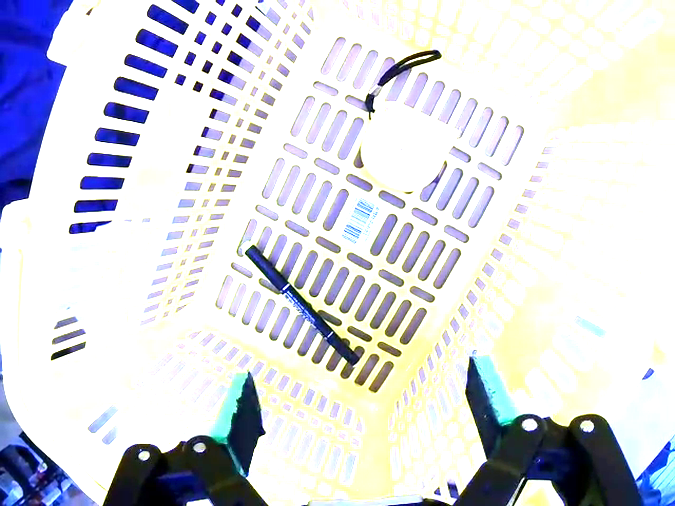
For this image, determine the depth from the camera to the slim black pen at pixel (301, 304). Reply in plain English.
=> The depth of the slim black pen at pixel (301, 304) is 30 cm.
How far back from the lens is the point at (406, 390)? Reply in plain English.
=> Judging by eye, the point at (406, 390) is 29 cm from the camera.
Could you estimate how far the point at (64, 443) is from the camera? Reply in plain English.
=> The z-distance from the camera to the point at (64, 443) is 16 cm.
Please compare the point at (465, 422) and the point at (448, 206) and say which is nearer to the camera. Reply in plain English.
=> Of the point at (465, 422) and the point at (448, 206), the camera is closer to the point at (465, 422).
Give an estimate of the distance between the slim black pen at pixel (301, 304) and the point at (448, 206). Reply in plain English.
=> The Euclidean distance from the slim black pen at pixel (301, 304) to the point at (448, 206) measures 14 cm.
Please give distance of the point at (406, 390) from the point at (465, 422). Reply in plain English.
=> Taking depth into account, the point at (406, 390) and the point at (465, 422) are 11 cm apart.
